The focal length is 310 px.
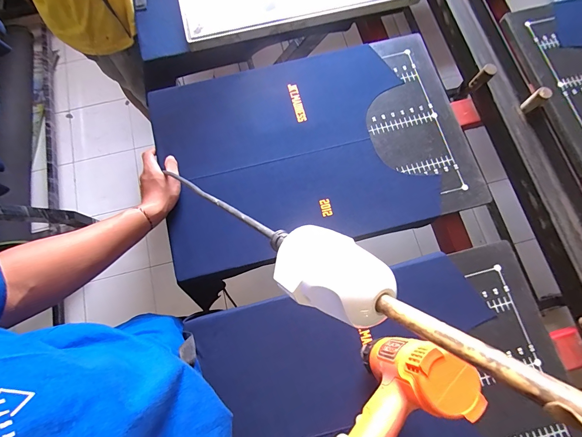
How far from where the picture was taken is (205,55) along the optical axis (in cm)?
70.0

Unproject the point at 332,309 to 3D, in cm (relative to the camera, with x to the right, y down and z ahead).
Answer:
(2.1, 4.5, 15.2)

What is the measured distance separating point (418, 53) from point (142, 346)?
0.746 meters

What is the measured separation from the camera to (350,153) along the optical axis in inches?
23.86

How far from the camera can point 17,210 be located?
1.157 meters

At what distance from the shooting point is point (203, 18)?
0.880 metres

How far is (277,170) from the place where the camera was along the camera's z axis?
59.3cm

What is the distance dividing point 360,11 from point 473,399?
73.0cm

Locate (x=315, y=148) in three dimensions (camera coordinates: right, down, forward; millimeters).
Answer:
(49, -139, 608)

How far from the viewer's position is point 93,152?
5.617ft

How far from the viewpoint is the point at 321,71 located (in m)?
0.658

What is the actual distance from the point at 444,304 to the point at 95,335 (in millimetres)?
536

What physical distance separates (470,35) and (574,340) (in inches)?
24.94

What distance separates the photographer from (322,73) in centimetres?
65.7

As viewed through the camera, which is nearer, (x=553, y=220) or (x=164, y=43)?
(x=553, y=220)

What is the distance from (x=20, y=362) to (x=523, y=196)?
0.738 metres

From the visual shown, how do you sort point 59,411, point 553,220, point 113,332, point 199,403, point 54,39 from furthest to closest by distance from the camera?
point 54,39 > point 553,220 > point 113,332 > point 199,403 > point 59,411

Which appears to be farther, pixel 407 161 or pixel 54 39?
pixel 54 39

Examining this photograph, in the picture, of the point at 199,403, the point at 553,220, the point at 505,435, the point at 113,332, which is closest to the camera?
the point at 199,403

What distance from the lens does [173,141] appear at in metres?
0.609

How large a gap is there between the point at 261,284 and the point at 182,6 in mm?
790

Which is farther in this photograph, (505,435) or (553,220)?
(553,220)

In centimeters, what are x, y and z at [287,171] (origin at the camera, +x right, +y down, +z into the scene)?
(-0.7, -9.1, 59.1)
